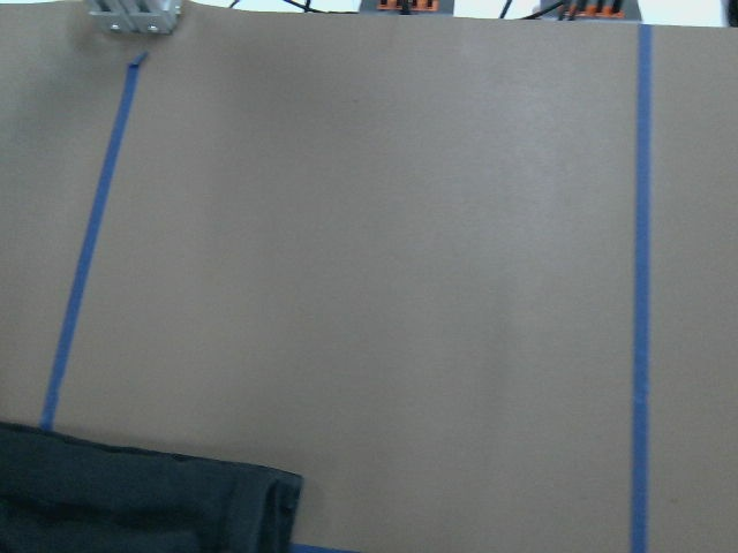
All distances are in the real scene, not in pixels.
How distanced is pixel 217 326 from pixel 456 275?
0.562 ft

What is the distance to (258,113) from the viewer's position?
0.417m

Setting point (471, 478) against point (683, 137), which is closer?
point (471, 478)

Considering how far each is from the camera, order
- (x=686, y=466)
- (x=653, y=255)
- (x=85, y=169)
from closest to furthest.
(x=686, y=466) < (x=653, y=255) < (x=85, y=169)

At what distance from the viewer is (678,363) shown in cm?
34.6

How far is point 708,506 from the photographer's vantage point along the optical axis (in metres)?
0.323

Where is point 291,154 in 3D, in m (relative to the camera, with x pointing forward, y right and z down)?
(0.406, -0.060, -0.091)

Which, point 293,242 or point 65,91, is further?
point 65,91

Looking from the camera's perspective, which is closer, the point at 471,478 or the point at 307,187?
the point at 471,478

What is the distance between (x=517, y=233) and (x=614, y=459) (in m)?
0.159

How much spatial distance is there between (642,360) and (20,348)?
0.430m

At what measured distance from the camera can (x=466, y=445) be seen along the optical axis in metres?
0.343

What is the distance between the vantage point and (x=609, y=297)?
360 mm

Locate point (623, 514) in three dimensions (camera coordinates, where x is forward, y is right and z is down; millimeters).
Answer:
(326, 155, 147)

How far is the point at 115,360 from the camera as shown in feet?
1.227

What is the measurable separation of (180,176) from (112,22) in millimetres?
146

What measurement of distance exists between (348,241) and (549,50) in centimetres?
21.6

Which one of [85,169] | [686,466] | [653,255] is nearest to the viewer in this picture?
[686,466]

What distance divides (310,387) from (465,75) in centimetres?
26.2

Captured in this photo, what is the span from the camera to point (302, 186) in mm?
399

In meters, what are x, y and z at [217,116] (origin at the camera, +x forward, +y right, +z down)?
(0.419, -0.120, -0.124)

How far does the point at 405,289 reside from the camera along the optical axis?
0.372m

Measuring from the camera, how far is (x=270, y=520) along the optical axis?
0.331 meters
